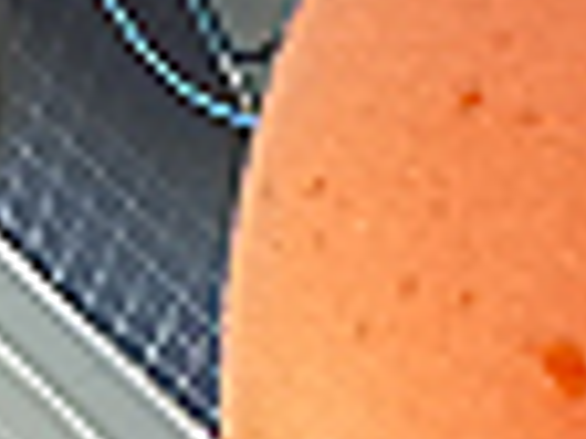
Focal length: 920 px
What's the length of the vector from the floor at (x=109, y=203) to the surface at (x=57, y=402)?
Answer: 23.8 centimeters
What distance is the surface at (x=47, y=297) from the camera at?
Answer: 113.1 centimeters
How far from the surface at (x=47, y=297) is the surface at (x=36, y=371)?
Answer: 10.7 centimeters
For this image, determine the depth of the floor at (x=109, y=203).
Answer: 100.0 centimeters
